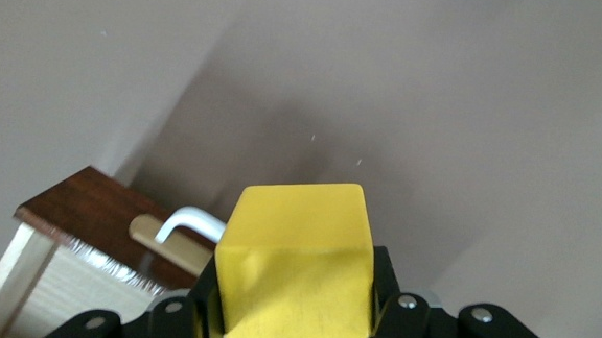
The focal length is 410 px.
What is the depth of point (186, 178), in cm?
44.0
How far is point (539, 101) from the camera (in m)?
0.406
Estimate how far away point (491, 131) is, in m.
0.417
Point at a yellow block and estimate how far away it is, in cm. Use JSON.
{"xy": [296, 247], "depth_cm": 13.0}
